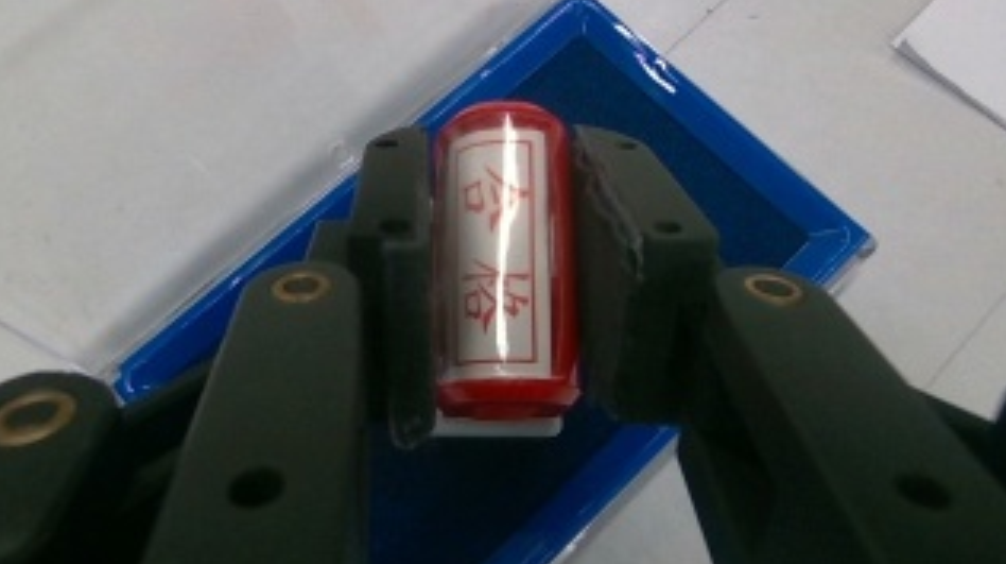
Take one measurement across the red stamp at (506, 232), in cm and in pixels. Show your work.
Physical span ≈ 4.8 cm
Endpoints: (506, 103), (506, 425)
Span in the image = 425 - 103 = 322 px
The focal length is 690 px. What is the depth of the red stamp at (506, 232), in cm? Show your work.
Distance = focal length × physical span / span in the image = 690 × 4.8 / 322 = 10.3 cm
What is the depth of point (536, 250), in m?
0.101
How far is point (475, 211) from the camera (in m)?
0.103
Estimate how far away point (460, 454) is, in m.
0.131
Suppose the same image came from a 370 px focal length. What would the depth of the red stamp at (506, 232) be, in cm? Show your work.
Distance = focal length × physical span / span in the image = 370 × 4.8 / 322 = 5.5 cm
